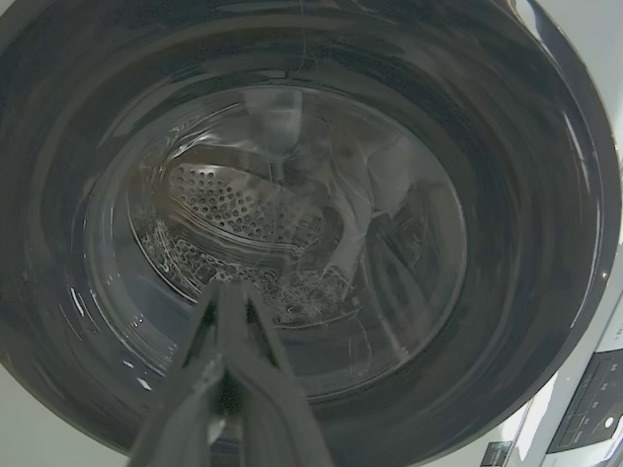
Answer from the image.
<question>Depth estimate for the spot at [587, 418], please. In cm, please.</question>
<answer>52.1 cm</answer>
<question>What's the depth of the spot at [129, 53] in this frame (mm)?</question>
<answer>287 mm</answer>
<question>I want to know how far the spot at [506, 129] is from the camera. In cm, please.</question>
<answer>31.4 cm</answer>
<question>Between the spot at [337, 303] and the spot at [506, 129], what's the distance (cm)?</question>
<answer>19.3 cm</answer>
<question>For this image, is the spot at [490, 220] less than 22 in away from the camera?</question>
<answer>yes</answer>
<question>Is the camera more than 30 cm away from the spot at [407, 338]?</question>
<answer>yes</answer>
